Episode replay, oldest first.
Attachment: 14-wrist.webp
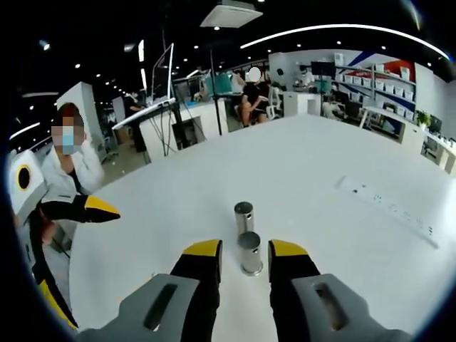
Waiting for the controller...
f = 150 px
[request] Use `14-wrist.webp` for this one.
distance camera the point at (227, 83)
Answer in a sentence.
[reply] The camera is 1.48m from the point at (227, 83).
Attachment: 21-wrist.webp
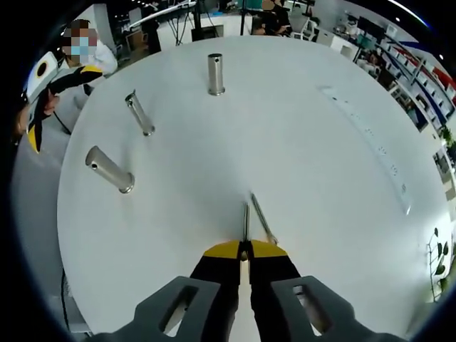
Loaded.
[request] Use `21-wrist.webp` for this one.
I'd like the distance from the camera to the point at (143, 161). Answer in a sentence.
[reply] That's 0.16m.
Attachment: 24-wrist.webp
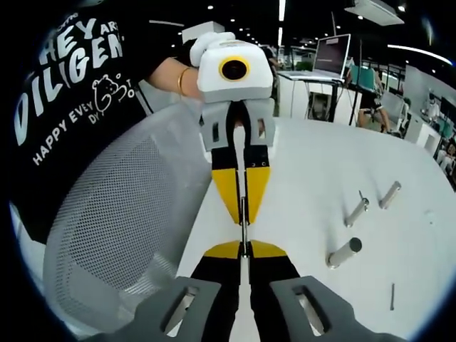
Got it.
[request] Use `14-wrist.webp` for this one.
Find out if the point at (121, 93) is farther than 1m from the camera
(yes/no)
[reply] Yes
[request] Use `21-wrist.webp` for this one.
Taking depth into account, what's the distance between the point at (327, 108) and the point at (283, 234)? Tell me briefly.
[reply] Somewhere around 0.22m.
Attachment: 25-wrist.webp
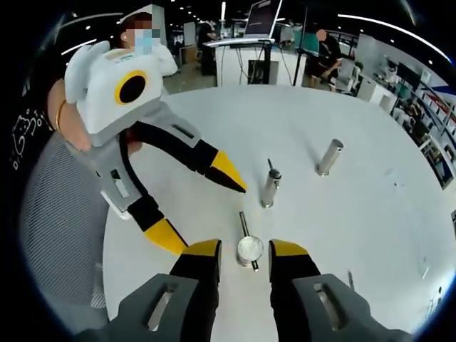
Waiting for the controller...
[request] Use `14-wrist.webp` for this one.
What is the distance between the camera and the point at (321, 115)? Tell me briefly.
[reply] 3.18m from the camera.
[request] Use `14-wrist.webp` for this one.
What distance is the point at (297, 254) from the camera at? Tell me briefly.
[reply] Roughly 0.08m.
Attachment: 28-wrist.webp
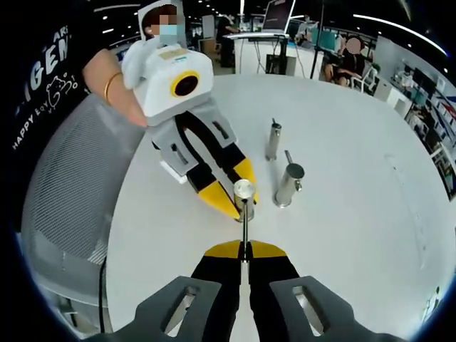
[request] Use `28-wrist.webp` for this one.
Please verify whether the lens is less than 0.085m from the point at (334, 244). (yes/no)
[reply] No
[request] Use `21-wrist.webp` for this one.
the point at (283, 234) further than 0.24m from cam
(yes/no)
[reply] No
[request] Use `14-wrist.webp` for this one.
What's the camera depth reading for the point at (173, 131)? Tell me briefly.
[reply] Somewhere near 1.80m.
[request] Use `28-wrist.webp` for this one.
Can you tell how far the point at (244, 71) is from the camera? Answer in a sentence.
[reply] The point at (244, 71) sits about 1.66m away.
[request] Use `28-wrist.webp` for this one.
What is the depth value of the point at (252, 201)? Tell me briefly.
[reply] Depth: 0.14m.
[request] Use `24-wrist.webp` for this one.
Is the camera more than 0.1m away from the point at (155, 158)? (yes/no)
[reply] Yes
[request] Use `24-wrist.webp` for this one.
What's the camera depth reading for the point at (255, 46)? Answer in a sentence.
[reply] The camera is 0.10m from the point at (255, 46).
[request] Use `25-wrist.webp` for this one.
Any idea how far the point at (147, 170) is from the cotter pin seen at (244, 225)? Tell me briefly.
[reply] Looks like 0.19m.
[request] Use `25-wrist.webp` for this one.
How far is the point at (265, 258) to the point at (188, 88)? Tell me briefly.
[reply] Estimated: 2.89m.
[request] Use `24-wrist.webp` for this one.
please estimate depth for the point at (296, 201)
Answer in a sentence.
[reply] Its depth is about 0.25m.
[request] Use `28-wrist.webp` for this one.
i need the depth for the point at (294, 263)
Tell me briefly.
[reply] Around 0.14m.
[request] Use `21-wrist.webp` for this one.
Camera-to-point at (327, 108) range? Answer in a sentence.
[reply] It's roughly 0.21m from the lens.
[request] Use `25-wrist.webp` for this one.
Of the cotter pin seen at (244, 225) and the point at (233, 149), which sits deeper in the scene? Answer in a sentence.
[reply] It's the point at (233, 149).
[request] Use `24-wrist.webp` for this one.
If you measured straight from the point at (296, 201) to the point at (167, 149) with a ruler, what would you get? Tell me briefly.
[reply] 0.26m
